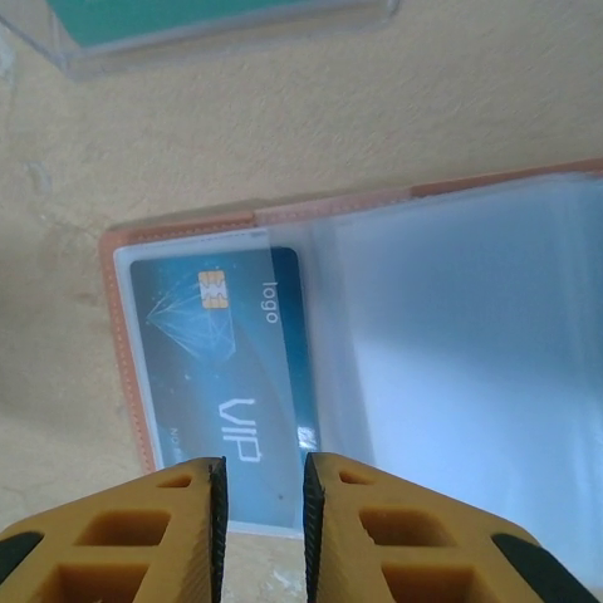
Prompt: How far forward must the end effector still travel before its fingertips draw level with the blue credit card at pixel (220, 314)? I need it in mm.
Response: 61 millimeters

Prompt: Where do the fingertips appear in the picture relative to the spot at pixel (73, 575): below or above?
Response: Above

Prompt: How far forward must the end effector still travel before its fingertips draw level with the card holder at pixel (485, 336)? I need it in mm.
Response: 37 millimeters

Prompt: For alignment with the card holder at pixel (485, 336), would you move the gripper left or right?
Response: Right

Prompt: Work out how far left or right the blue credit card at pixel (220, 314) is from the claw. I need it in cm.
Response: 1.4 centimeters to the left

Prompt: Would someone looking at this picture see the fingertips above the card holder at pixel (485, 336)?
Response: No

